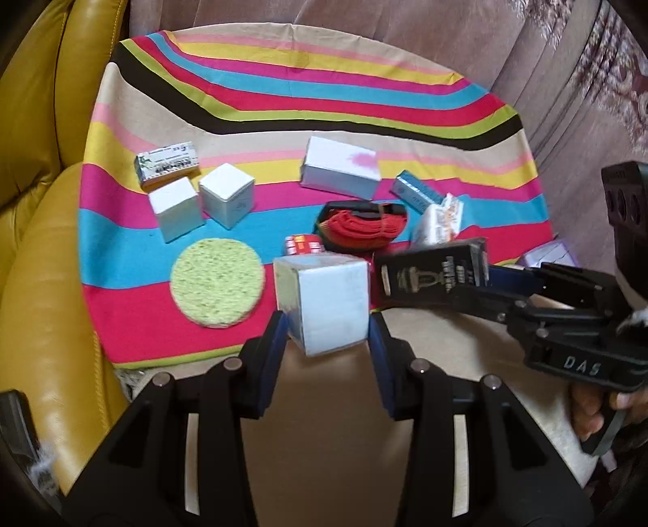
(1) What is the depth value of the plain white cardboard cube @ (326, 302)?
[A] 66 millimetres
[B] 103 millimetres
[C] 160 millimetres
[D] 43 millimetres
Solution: B
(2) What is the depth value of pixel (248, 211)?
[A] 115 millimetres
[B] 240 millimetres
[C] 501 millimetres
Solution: B
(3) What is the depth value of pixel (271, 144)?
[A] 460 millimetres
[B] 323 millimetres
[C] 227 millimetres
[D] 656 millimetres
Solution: B
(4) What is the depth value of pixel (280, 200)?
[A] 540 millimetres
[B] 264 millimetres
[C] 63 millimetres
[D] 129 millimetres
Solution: B
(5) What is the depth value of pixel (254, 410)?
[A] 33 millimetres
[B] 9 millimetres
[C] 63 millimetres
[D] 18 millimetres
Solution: C
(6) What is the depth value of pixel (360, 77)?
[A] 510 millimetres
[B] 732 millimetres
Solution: A
